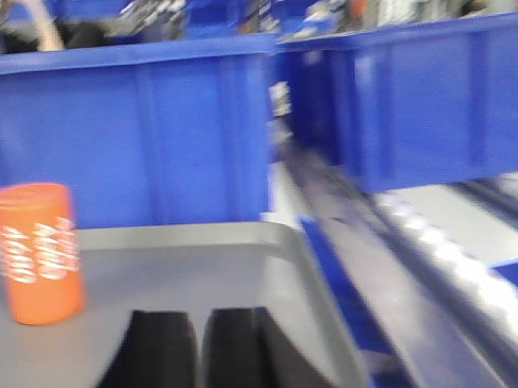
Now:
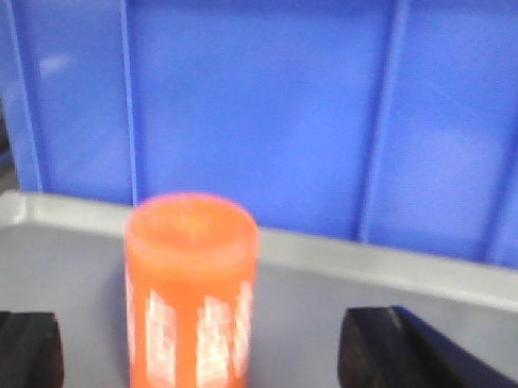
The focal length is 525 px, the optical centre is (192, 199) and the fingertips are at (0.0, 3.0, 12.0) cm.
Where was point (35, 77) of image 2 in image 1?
out of view
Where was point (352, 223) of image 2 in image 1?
[155, 215]
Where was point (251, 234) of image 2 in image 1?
[60, 192]
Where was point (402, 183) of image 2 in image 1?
[175, 185]
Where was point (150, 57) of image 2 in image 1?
[6, 131]
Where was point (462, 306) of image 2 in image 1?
[222, 246]
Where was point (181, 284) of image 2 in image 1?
[20, 217]
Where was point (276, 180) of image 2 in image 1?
[101, 196]
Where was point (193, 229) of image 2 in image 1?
[25, 193]
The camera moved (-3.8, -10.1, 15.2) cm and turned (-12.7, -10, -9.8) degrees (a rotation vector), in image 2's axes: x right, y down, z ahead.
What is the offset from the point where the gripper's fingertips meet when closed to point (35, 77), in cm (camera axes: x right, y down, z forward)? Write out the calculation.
Same point in image 1: out of view, so can't triangulate
Estimated depth ≈ 32.0 cm
Right of the camera = (x - centre x) · depth / focal length = (35 - 192) · 32.0 / 525 = -9.6 cm
Down from the camera = (y - centre y) · depth / focal length = (77 - 199) · 32.0 / 525 = -7.4 cm
Offset = (right, down, depth) - fingertips = (-9.6, -7.4, 32.0) - (0.0, 3.0, 12.0) = (-9.6, -10.4, 20.0) cm
Between the fingers? no
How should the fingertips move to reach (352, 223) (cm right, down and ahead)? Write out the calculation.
Same point in image 1: (155, 215)
Lens distortion: small
Corrected for the turn = (155, 215) rotated by (12.7, 10, 9.8) degrees = (255, 99)
Parallax in y = 99 - 223 = -124 px
Pixels from centre = 99 - 199 = -100 px
Depth = (focal length · move down - pixels from centre · move ahead) / parallax = (525 · (-10.1) - (-100) · 15.2) / (-124) = (-5302.5 - (-1520)) / (-124) = -3782.5 / (-124) = 30.5 cm
Right of the camera = (x - centre x) · depth / focal length = (352 - 192) · 30.5 / 525 = 9.3 cm
Down from the camera = (y - centre y) · depth / focal length = (223 - 199) · 30.5 / 525 = 1.4 cm
Offset = (right, down, depth) - fingertips = (9.3, 1.4, 30.5) - (0.0, 3.0, 12.0) = (9.3, -1.6, 18.5) cm
Between the fingers? no
